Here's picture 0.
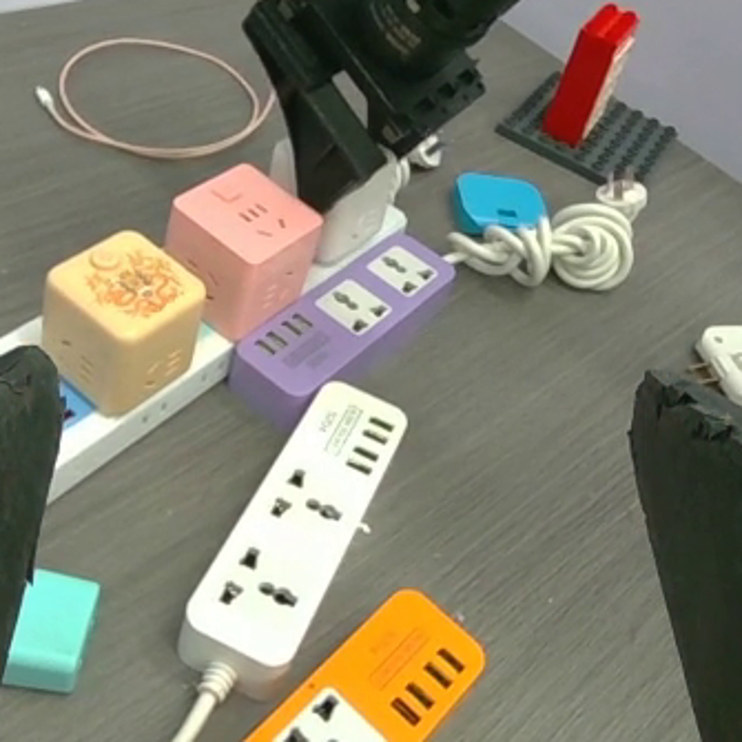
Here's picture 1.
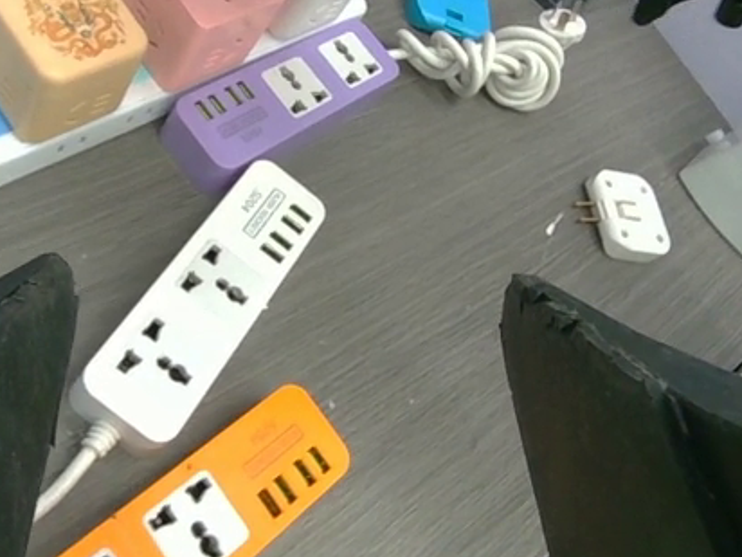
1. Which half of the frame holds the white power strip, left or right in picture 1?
left
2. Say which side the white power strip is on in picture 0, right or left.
left
